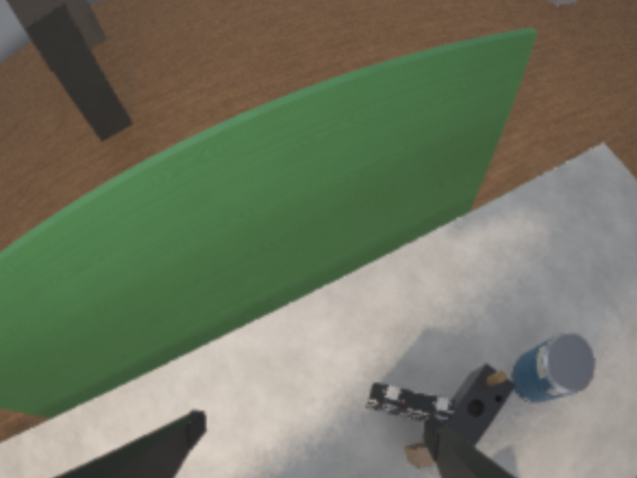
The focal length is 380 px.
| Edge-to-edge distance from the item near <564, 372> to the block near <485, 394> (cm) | 2.3 |
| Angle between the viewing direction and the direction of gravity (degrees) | 30 |
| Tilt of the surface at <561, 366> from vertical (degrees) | 89 |
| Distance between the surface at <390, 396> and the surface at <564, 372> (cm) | 20.2 |
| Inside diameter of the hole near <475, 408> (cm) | 2.1 |
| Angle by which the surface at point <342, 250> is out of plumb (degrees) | 0 |
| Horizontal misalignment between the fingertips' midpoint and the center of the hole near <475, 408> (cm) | 15.6 |
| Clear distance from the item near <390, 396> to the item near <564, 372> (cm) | 11.4 |
